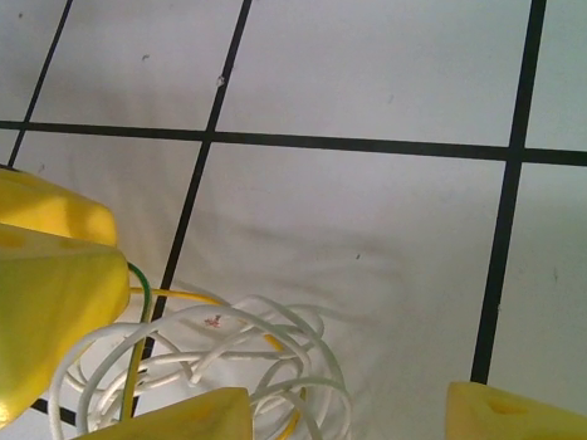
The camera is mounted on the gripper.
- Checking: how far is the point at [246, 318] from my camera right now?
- Estimated at 13.4 cm.
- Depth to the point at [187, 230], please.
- Depth: 16.6 cm.
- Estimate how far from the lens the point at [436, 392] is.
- Roughly 11.7 cm.
